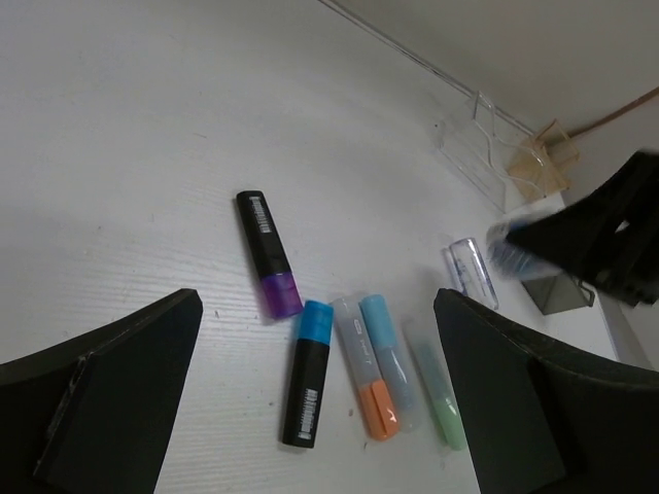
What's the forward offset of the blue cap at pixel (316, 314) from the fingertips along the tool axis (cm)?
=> 7.8 cm.
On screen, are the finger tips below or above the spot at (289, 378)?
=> The finger tips appear above the spot at (289, 378) in the shot.
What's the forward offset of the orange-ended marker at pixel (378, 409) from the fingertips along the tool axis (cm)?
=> 2.1 cm.
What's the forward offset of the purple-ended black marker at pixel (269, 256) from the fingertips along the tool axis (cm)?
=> 11.0 cm.
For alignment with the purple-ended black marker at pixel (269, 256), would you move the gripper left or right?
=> Left, as far as I can tell.
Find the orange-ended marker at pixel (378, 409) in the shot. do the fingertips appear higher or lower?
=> The fingertips are higher in the shot.
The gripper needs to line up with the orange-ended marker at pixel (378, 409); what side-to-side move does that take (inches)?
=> Probably 1.7 in right.
